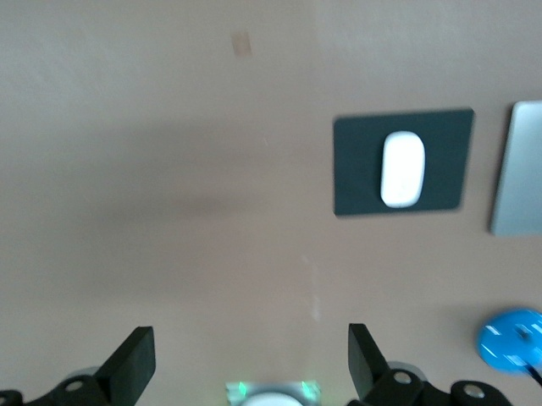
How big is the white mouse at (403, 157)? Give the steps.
True span ≈ 12.1 cm
Opposite edges: (400, 207), (405, 131)
Span in pixels = √((405 − 400)² + (207 − 131)²) = 76 px
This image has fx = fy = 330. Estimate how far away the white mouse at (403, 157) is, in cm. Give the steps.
Distance = focal length × true span / span in pixels = 330 × 12.1 / 76 = 52.5 cm
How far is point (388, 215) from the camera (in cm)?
53.4
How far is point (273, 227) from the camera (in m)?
0.544
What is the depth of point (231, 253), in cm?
56.4
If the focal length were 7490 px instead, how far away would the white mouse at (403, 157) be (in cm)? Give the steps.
Distance = focal length × true span / span in pixels = 7490 × 12.1 / 76 = 1192.5 cm
